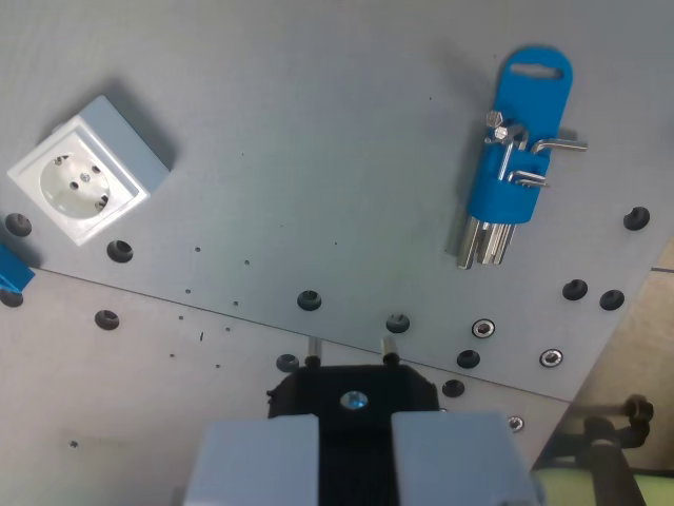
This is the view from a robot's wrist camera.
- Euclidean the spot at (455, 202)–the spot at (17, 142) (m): 0.291
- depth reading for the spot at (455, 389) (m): 0.512
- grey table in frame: Yep.
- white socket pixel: (87, 171)
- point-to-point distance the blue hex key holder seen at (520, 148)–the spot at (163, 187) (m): 0.235
